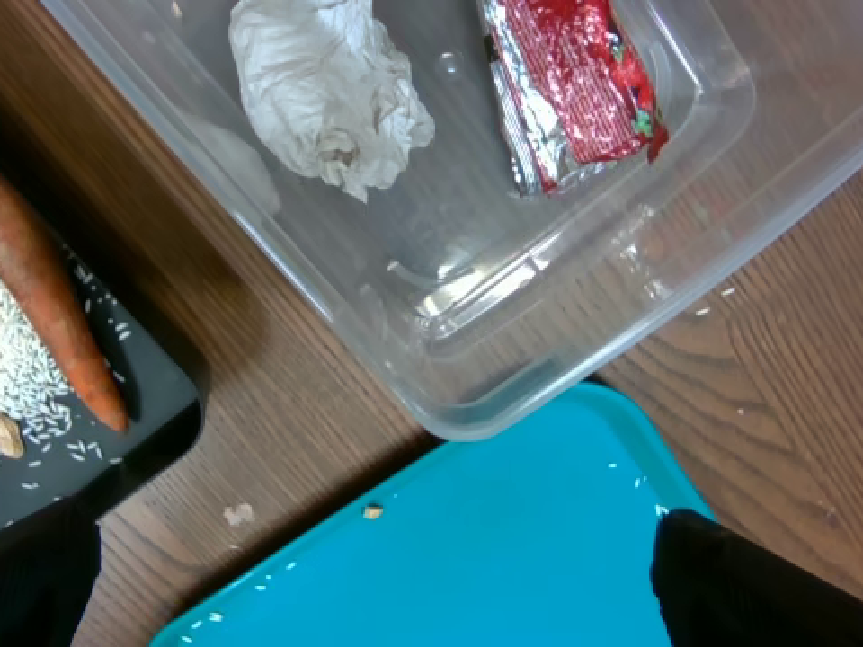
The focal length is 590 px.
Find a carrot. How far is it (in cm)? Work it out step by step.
Position in the image: (13, 241)
Opposite edges: (25, 315), (71, 287)
Size in pixels = √((71 - 25)² + (315 - 287)²) = 54 px
Actual size ≈ 2.2 cm
Depth = focal length × actual size / size in pixels = 590 × 2.2 / 54 = 24.0 cm
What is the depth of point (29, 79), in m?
0.25
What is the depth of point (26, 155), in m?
0.25
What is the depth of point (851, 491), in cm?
30.9
